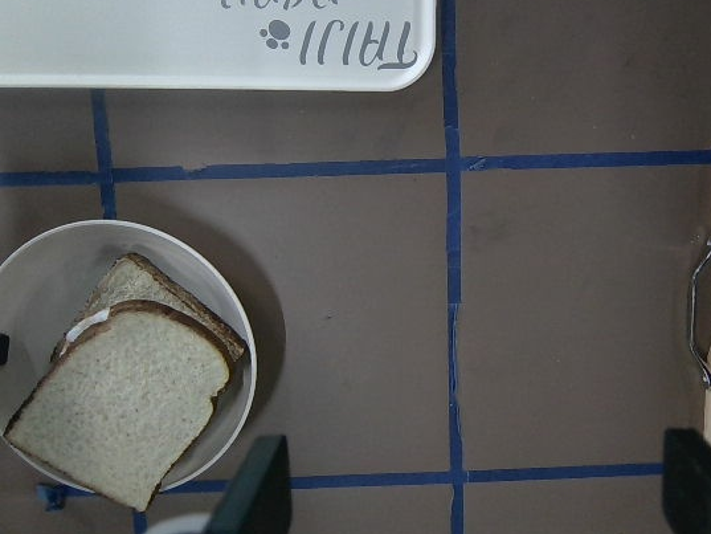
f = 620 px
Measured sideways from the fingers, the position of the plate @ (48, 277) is 28.0 cm left.
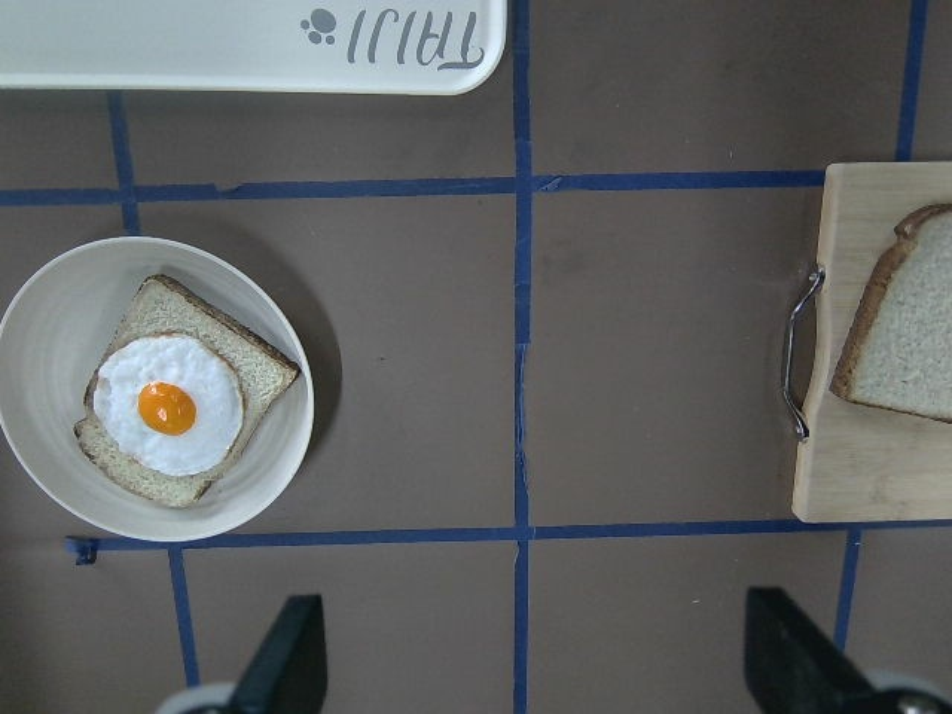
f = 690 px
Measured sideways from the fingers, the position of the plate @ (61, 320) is 27.6 cm left.
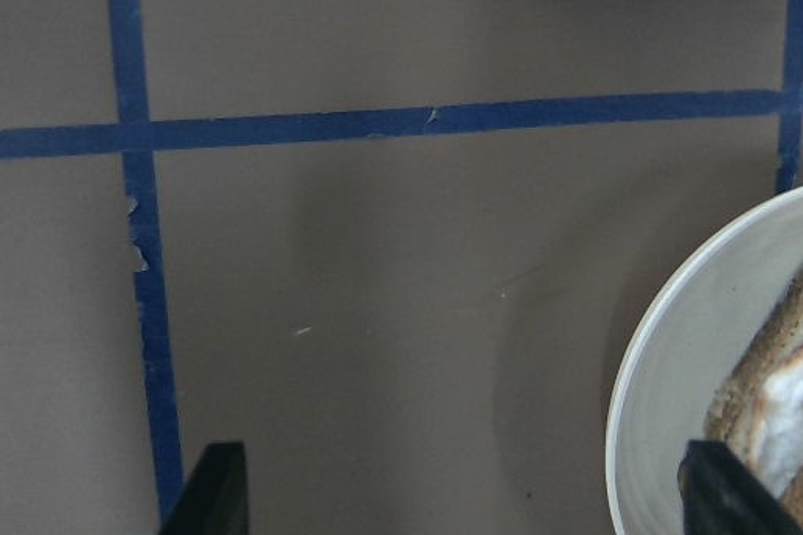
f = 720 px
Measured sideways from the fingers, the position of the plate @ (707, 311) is 10.4 cm right.
